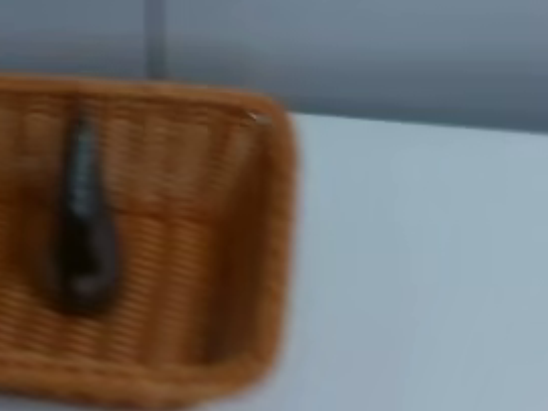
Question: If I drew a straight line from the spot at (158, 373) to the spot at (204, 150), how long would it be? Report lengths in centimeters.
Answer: 16.2 cm

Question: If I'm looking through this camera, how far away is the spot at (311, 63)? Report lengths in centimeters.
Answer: 79.5 cm

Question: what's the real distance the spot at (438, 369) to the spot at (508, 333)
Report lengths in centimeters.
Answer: 4.8 cm

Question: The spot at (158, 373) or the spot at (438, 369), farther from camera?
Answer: the spot at (438, 369)

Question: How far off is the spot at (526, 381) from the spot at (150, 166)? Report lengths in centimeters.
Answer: 23.7 cm

